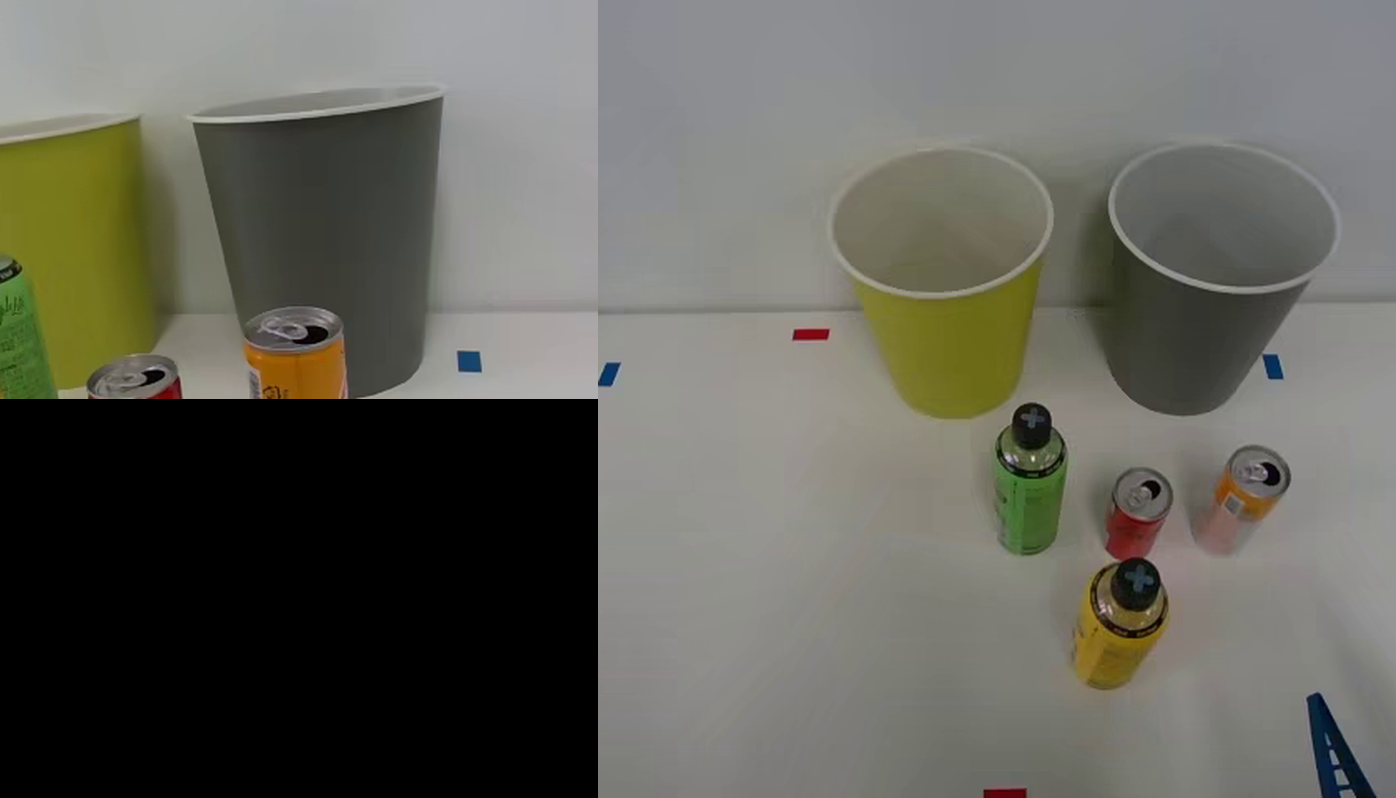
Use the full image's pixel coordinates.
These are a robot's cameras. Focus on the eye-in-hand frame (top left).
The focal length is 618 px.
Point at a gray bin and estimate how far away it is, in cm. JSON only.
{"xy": [329, 229], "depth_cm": 44.1}
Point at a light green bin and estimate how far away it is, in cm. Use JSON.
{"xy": [49, 225], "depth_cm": 50.3}
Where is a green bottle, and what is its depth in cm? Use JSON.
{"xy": [2, 357], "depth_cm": 36.1}
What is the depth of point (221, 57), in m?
0.596
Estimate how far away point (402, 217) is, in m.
0.453
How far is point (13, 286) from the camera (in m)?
0.363
